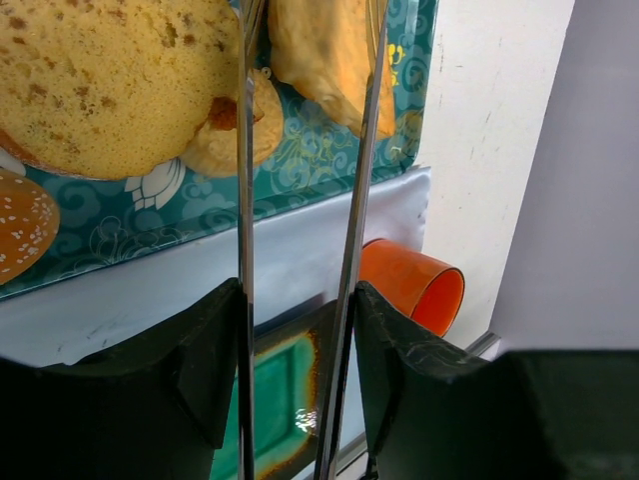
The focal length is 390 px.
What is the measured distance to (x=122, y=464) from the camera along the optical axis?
6.3 centimetres

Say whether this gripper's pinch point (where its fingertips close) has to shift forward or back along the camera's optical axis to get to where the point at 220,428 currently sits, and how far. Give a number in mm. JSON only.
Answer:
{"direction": "back", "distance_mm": 36}

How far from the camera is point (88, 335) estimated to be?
0.235 metres

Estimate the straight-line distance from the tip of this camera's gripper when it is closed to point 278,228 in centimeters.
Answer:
14.8

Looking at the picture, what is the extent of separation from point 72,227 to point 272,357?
0.198m

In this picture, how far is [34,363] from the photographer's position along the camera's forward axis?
0.220 m

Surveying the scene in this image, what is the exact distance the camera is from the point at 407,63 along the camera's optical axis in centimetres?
33.0

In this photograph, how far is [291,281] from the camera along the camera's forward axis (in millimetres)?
333

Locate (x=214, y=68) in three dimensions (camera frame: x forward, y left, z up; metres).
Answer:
(0.173, 0.043, 0.078)

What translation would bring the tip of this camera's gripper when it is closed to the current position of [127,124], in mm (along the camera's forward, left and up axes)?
(10, 71, 66)

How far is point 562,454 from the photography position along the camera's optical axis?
2.9cm

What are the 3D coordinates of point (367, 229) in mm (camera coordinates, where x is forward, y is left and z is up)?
(375, -53, 14)

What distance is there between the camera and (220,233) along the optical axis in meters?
0.259

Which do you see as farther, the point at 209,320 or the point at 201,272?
the point at 201,272

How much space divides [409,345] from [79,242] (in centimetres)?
20.0

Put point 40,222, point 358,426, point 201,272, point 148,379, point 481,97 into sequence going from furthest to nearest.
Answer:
1. point 358,426
2. point 481,97
3. point 201,272
4. point 40,222
5. point 148,379

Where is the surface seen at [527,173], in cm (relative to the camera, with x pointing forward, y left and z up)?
(59.2, -32.9, 10.7)

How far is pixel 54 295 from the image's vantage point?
0.677 feet

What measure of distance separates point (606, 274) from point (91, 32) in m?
0.736

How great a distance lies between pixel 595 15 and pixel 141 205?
617mm

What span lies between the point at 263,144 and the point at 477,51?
0.971ft

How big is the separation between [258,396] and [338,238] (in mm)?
161

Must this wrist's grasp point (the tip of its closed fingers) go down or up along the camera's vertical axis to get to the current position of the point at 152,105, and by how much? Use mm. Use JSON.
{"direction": "up", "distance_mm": 75}

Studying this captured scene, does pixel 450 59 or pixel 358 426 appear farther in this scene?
pixel 358 426

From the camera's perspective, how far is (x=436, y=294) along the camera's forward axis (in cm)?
37.8

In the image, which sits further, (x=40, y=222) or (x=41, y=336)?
(x=41, y=336)

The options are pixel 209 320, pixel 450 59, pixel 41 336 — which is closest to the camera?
pixel 209 320
